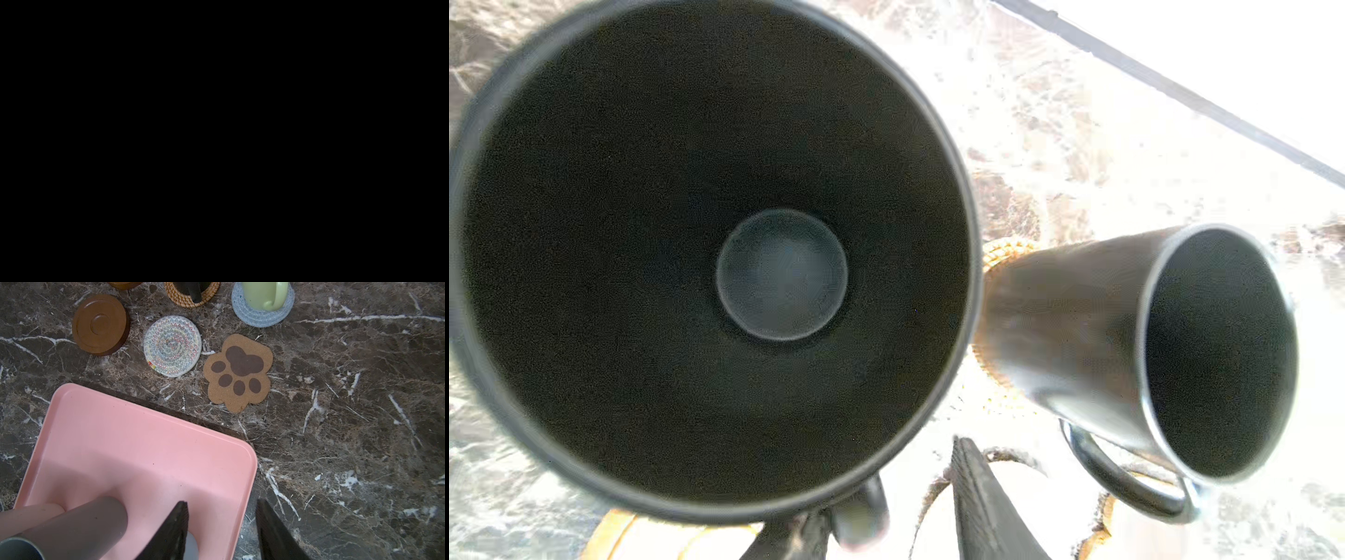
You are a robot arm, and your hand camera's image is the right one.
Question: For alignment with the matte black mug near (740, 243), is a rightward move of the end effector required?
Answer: No.

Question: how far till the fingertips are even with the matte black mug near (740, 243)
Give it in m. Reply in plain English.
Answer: Measured along the approach axis, the fingertips are short of the matte black mug near (740, 243) by 0.074 m.

